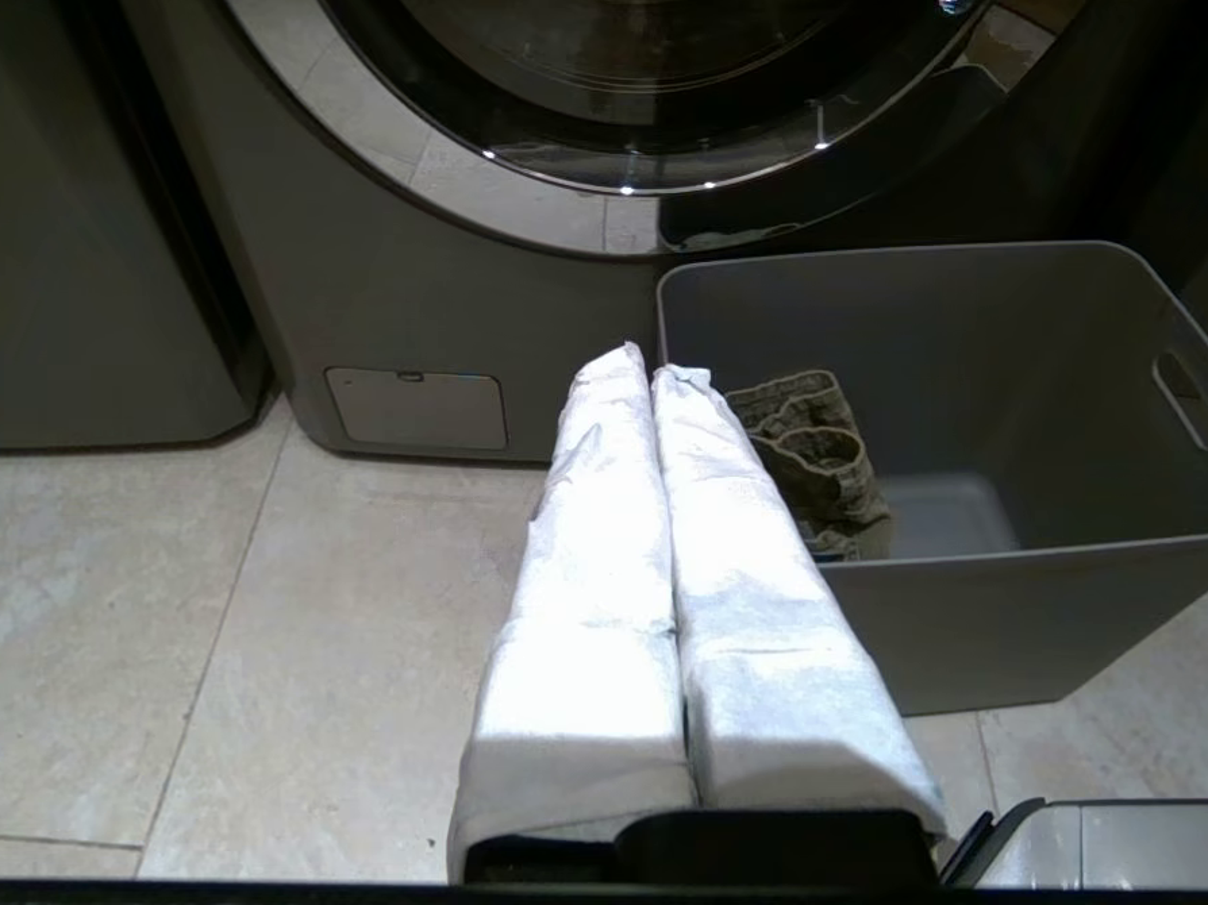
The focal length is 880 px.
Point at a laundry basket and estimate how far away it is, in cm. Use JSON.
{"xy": [1091, 481], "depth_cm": 69.6}
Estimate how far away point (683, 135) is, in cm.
58.6
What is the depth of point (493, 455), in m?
0.850
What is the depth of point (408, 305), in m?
0.703
